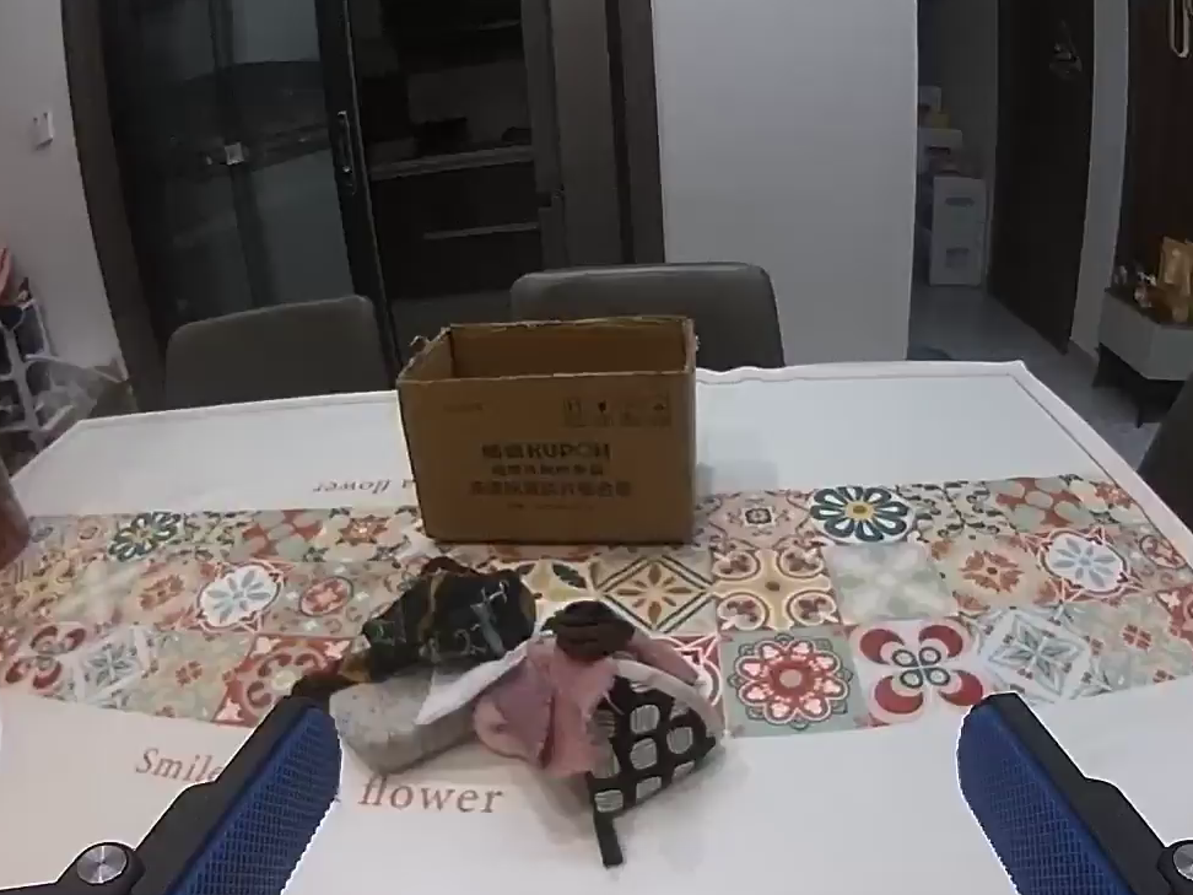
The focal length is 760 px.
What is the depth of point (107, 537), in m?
0.68
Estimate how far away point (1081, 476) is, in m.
0.68
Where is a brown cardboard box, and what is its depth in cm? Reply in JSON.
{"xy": [538, 429], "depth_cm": 57.8}
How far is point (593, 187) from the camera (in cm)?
179.9
